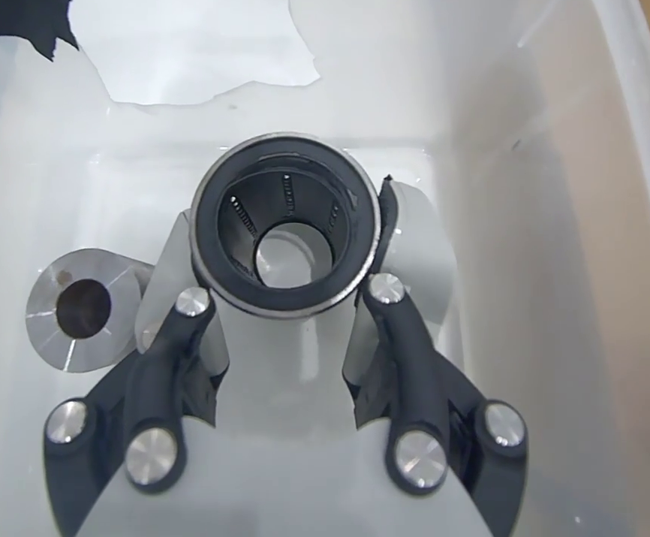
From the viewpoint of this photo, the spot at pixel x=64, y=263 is 10.9 centimeters away.
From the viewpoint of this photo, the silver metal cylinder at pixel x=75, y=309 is 11.2 centimeters away.
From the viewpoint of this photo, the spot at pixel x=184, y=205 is 16.4 centimeters away.
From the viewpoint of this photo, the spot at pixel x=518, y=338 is 12.5 centimeters away.
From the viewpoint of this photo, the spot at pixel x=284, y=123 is 15.1 centimeters away.
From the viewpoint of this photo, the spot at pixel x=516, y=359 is 12.7 centimeters away.
